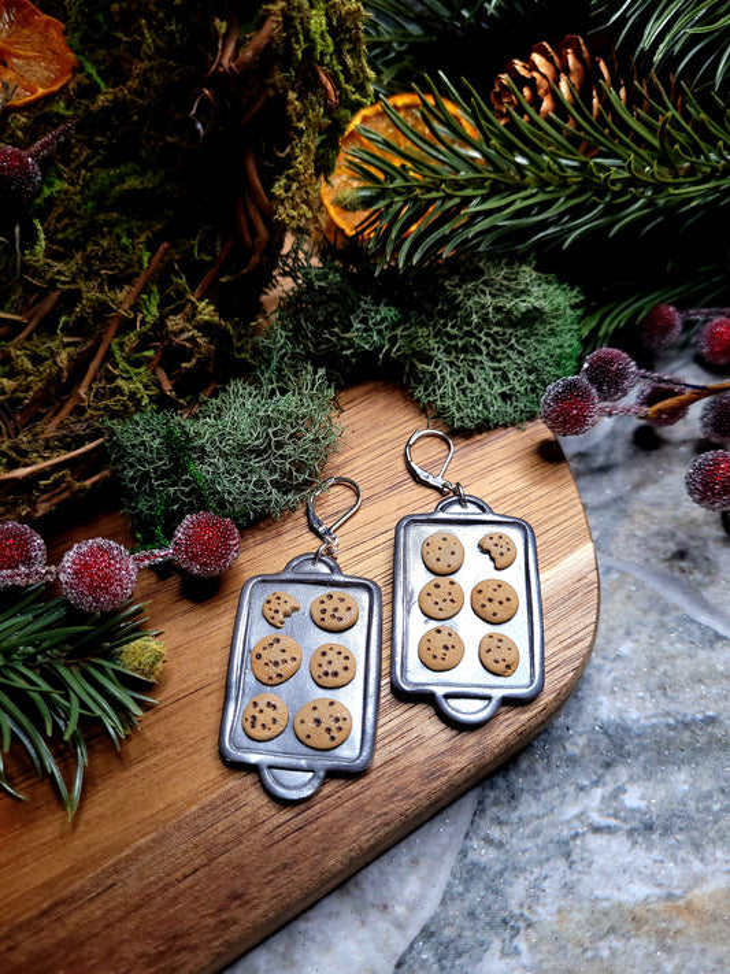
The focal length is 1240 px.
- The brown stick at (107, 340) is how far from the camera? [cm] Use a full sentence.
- The range from the camera to the brown stick at (107, 340) is 22.0 centimeters.
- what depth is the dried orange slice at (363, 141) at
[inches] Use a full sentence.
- From where the picture was taken, the dried orange slice at (363, 141) is about 9.9 inches away.
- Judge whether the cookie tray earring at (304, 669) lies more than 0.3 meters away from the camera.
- no
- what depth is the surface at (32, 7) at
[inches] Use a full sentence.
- In this image, the depth of the surface at (32, 7) is roughly 8.9 inches.
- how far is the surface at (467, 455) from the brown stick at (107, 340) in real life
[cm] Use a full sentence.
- Taking depth into account, the brown stick at (107, 340) and the surface at (467, 455) are 7.1 centimeters apart.
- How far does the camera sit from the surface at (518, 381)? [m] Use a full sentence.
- The range from the camera to the surface at (518, 381) is 0.238 meters.
